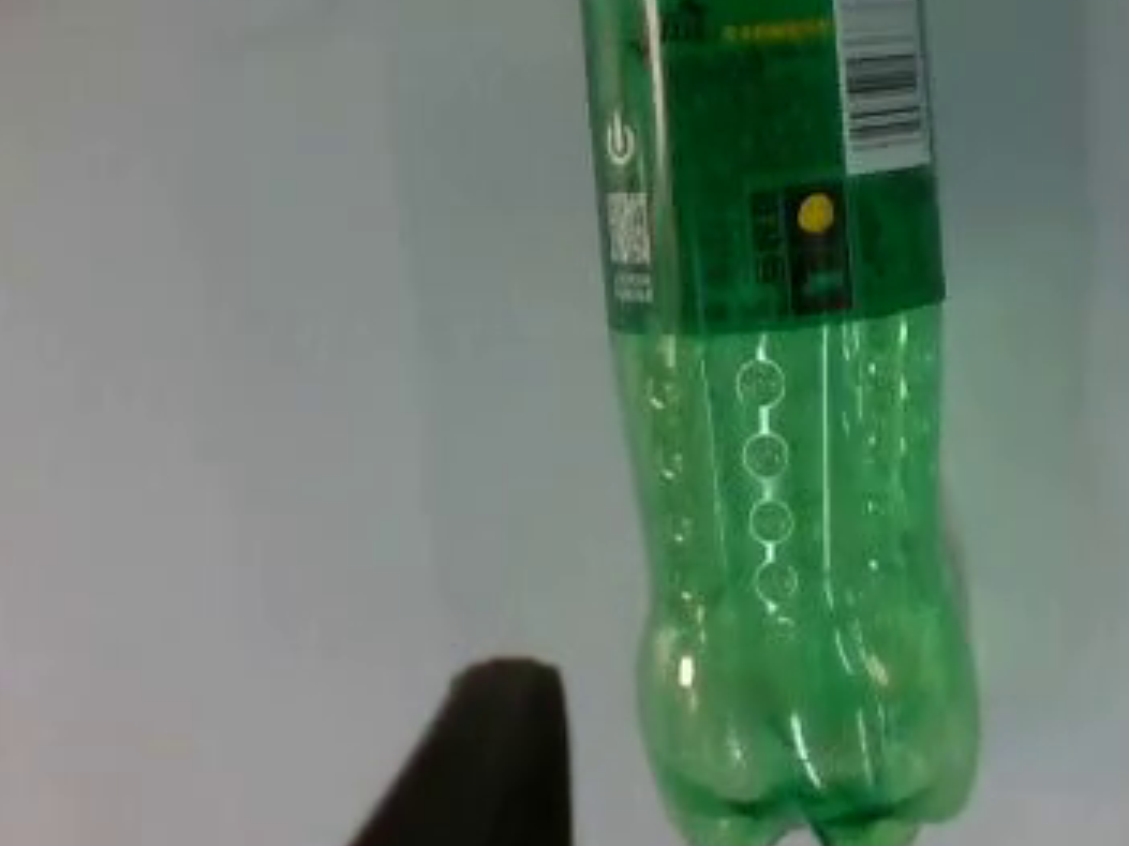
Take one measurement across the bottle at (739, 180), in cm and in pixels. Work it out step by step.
Actual size ≈ 5.7 cm
Endpoints: (598, 192), (931, 165)
Apparent size = √((931 − 598)² + (192 − 165)²) = 334 px
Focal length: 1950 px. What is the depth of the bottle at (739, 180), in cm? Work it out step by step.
Depth = focal length × actual size ÷ apparent size = 1950 × 5.7 ÷ 334 = 33.3 cm
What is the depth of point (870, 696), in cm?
33.6
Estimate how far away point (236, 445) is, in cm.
41.1
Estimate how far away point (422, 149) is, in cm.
39.6
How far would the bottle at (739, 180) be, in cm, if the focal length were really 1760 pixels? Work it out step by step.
Depth = focal length × actual size ÷ apparent size = 1760 × 5.7 ÷ 334 = 30.0 cm
